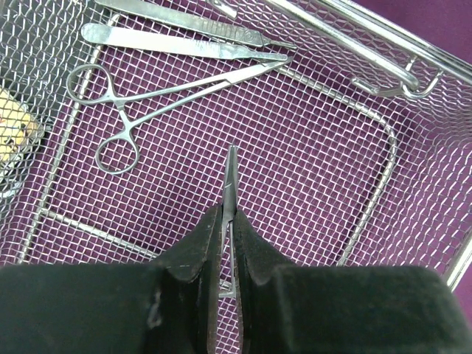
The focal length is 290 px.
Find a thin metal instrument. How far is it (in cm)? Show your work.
Location: (96, 33)
Opposite edges: (81, 31), (286, 57)
Apparent span = sqrt((286 - 81)^2 + (57 - 31)^2) = 207 px
True span: about 12.8 cm
Distance from the camera = focal length * true span / apparent span = 290 * 12.8 / 207 = 17.9 cm
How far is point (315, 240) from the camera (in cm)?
20.6
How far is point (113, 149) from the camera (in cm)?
19.1
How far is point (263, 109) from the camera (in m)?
0.190
